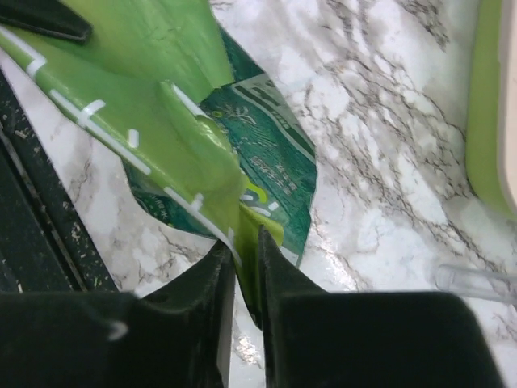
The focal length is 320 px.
Q1. Follow the gripper's pointing line: does it get within 0.028 metres of the green litter bag located at [216, 153]? Return a boolean.
A1. False

